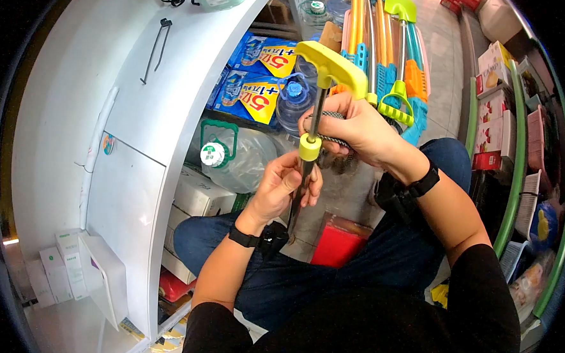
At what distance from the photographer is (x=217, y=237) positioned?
423 mm

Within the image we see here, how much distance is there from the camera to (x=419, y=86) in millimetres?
330

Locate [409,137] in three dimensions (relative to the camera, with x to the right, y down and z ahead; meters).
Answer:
(0.244, -0.080, 0.319)

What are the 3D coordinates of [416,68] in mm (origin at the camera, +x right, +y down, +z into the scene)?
(312, -263, 332)

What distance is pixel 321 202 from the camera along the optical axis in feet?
2.866

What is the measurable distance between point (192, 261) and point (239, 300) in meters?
0.157

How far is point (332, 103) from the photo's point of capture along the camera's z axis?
0.221 metres

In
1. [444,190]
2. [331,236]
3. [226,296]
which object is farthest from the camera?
[331,236]

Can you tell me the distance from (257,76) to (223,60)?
411 millimetres

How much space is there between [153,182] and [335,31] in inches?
26.95

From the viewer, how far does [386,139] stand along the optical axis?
20.8 cm

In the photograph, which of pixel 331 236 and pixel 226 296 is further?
pixel 331 236

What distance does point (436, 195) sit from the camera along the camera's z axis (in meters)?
0.218

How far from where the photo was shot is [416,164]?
0.693 ft

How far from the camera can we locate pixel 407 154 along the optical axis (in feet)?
0.691

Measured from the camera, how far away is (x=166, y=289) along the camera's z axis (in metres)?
0.603

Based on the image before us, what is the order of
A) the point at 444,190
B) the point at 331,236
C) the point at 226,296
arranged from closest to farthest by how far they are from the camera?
the point at 444,190, the point at 226,296, the point at 331,236

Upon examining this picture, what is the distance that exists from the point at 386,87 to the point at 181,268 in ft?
2.763

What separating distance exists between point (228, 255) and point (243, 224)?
0.212ft

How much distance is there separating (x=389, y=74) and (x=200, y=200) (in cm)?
62.9

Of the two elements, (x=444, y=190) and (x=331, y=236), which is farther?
(x=331, y=236)

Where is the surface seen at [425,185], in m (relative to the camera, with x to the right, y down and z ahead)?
(0.197, 0.008, 0.218)
